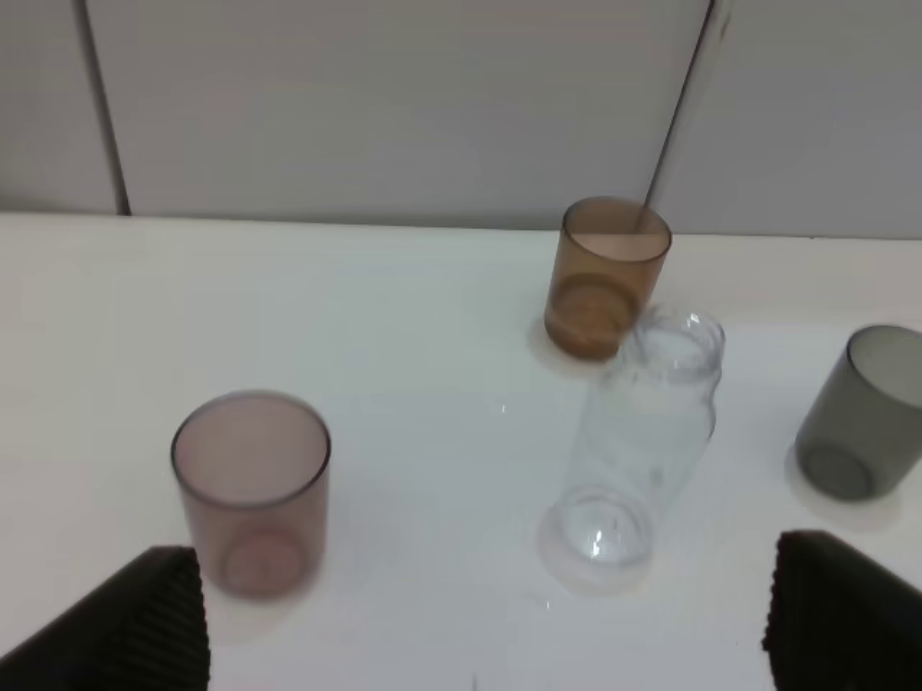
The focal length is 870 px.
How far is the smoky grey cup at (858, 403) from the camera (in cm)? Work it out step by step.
Physical span ≈ 9.9 cm
Endpoints: (858, 330), (858, 501)
Span in the image = 501 − 330 = 171 px
Distance = focal length × physical span ÷ span in the image = 870 × 9.9 ÷ 171 = 50.4 cm
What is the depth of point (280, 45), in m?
0.588
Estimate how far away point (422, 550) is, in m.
0.470
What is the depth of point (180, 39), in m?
0.579
